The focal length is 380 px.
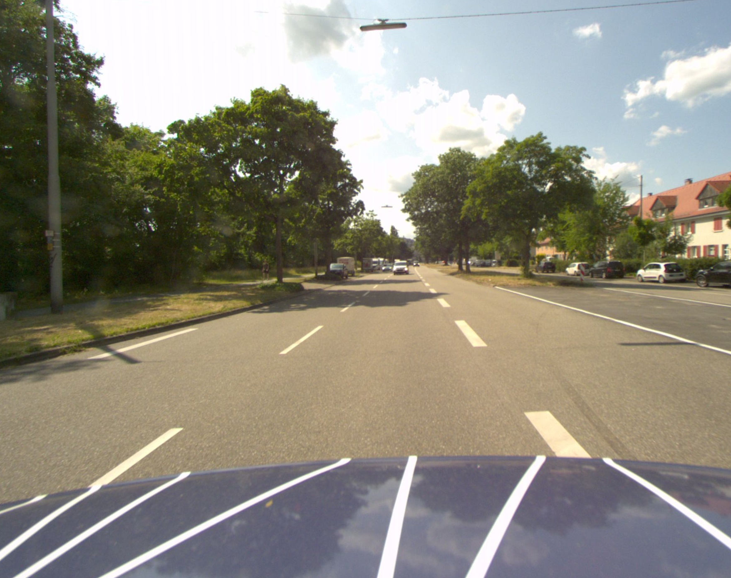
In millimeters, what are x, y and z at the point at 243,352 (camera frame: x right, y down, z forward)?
(-2348, 1249, 8065)

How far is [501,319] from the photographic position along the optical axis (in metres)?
9.97

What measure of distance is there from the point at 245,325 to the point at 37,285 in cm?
1382

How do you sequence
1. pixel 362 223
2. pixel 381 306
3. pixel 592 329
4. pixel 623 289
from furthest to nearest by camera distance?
pixel 362 223, pixel 623 289, pixel 381 306, pixel 592 329

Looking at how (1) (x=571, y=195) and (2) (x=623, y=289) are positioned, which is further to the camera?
(1) (x=571, y=195)

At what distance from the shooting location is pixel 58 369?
756cm

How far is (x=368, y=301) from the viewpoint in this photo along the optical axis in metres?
16.7

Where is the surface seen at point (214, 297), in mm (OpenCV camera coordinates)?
(-6819, 343, 18818)

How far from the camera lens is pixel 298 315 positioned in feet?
44.2

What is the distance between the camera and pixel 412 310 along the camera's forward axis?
12.6 m

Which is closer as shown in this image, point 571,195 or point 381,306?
point 381,306

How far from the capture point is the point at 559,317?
9515mm

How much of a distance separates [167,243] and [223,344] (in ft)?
60.5

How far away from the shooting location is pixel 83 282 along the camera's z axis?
75.4ft

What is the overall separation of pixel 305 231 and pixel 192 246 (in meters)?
11.2

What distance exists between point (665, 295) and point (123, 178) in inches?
1031

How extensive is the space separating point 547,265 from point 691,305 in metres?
39.2

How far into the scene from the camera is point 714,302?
12365 millimetres

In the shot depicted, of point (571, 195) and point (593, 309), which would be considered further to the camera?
point (571, 195)

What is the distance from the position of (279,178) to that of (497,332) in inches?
705

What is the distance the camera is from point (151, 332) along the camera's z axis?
1034cm

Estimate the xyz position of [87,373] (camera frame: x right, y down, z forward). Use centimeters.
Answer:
(-456, 139, 715)

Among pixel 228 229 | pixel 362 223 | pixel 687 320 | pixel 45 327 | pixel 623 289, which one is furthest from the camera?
pixel 362 223
